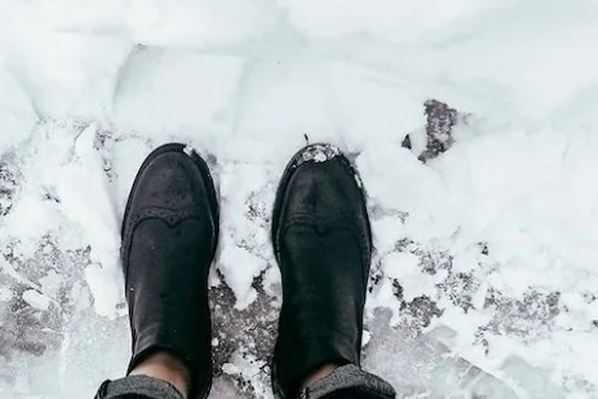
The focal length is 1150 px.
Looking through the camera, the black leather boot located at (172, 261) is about 1.25 m away.
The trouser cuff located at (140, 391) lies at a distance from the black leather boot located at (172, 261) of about 0.19 m.
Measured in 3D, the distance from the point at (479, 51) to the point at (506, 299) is 0.27 m.
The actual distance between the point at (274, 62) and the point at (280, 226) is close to 0.18 m.
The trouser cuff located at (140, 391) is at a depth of 1.10 m.
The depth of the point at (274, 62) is 1.21 m.
